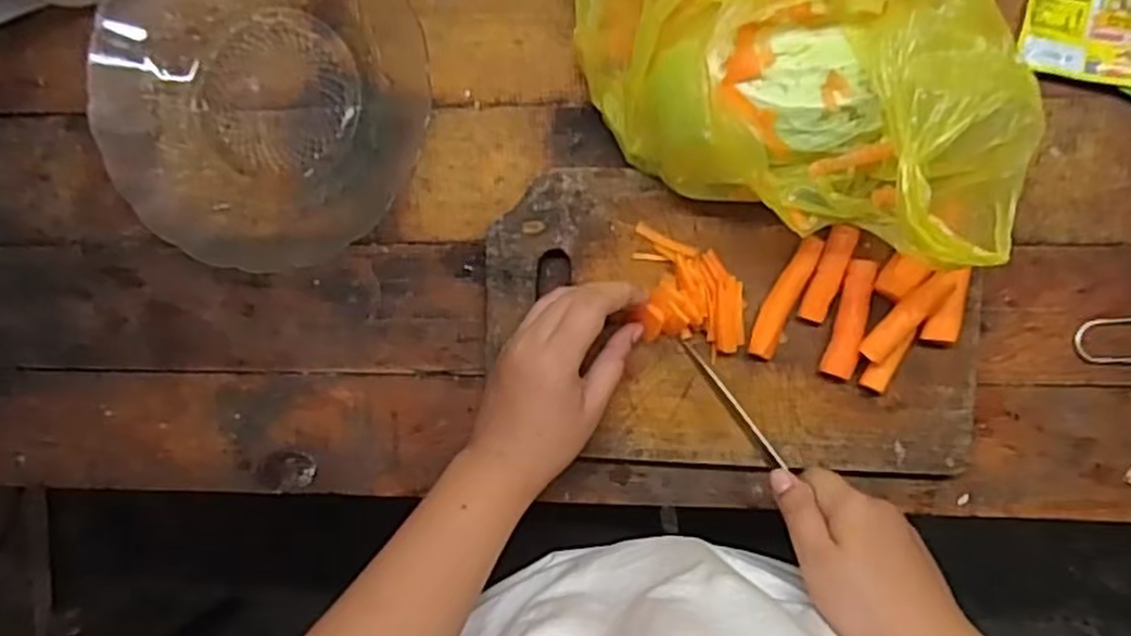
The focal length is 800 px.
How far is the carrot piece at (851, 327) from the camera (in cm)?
47.7
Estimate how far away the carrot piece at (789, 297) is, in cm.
48.3
